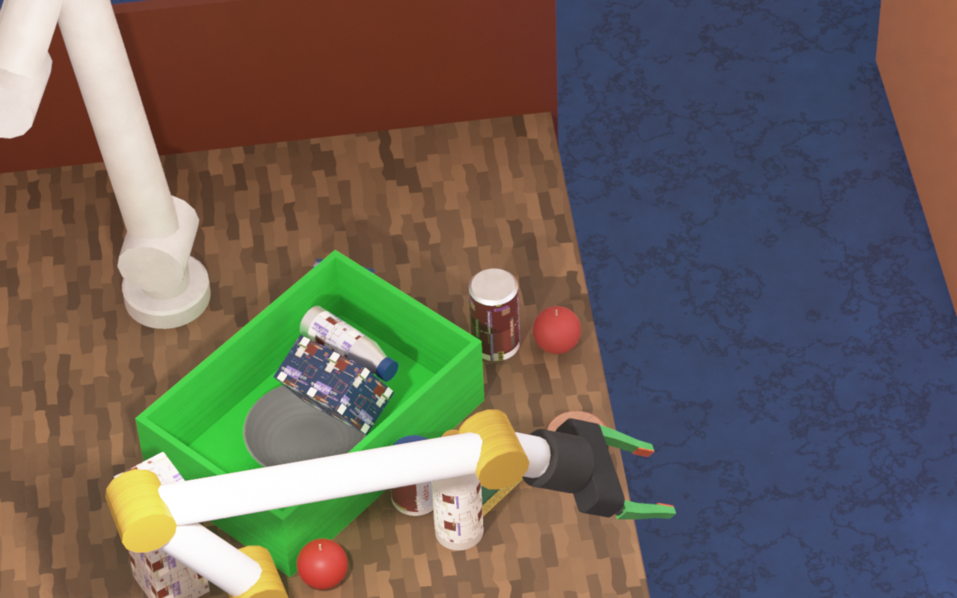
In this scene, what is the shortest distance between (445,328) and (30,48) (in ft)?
2.176

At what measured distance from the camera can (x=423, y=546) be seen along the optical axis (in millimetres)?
3784

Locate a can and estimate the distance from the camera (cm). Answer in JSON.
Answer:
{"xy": [495, 313], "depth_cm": 391.2}

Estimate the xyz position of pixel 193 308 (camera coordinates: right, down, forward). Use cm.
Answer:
(-39.1, 1.3, 403.8)

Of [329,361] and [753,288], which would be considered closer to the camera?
[329,361]

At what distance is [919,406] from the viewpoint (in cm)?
478.4

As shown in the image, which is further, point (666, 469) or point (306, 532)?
point (666, 469)

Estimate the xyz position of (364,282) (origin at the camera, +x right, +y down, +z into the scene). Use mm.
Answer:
(-153, -23, 3954)

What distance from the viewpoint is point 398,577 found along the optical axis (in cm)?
375.3

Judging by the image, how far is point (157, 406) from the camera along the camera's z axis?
3.800 m

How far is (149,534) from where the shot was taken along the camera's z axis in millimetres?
3369

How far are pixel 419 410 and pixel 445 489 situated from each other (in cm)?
15.9

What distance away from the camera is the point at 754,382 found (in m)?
4.830

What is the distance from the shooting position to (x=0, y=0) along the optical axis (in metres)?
5.515

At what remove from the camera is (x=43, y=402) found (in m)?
3.968

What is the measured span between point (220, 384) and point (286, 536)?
0.942 ft

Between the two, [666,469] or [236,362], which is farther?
[666,469]

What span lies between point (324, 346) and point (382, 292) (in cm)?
13.8
